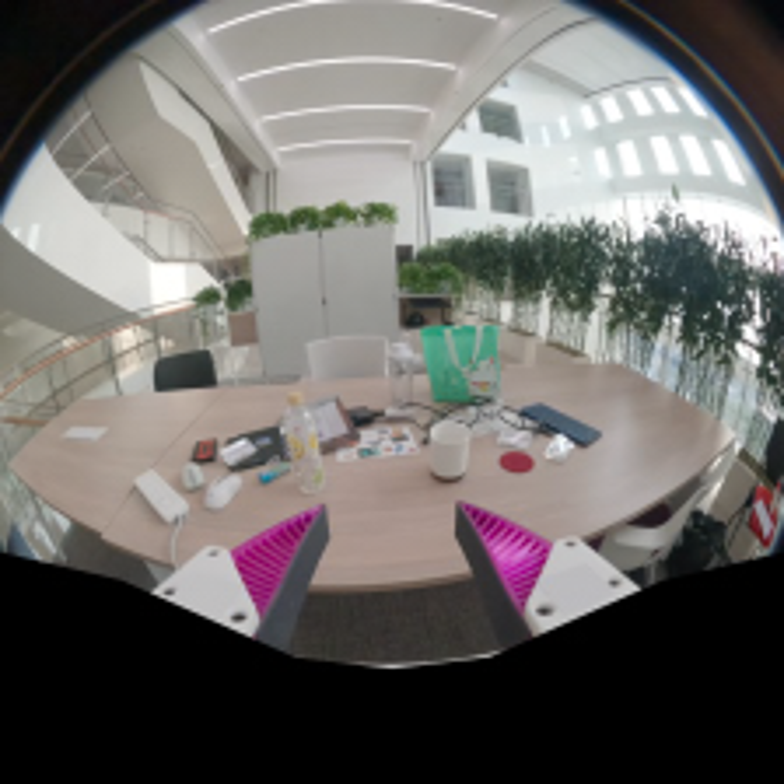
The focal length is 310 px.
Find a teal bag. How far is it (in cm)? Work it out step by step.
Position in the image: (463, 365)
Opposite edges: (428, 364), (498, 364)
Span in the image = 498 − 428 = 70 px
Actual span ≈ 23.6 cm
Distance = focal length × actual span ÷ span in the image = 310 × 23.6 ÷ 70 = 104.5 cm
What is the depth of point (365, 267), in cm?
307.6
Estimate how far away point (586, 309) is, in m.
2.714
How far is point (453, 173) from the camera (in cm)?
599.4
